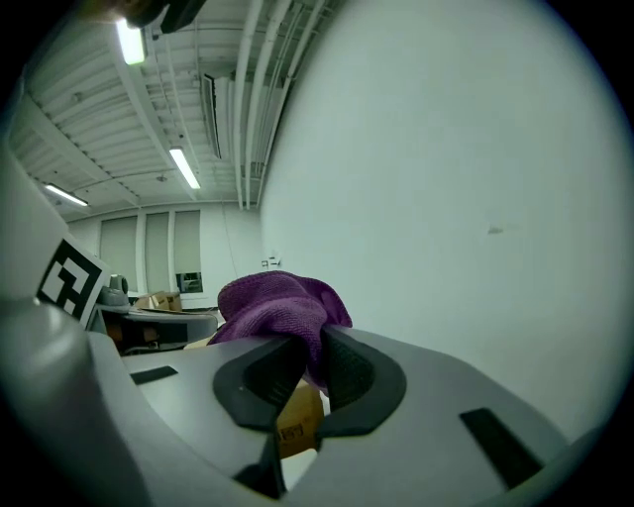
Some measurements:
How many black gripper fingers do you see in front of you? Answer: You have two black gripper fingers in view.
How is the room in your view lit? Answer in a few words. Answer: By overhead strip lights
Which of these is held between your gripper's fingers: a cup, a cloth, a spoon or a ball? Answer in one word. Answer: Cloth
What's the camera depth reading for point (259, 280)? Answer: Somewhere near 0.10 meters.
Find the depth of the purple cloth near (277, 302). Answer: About 0.09 meters from the camera.
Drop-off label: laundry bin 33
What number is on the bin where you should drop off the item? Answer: The item should go in laundry bin 33.
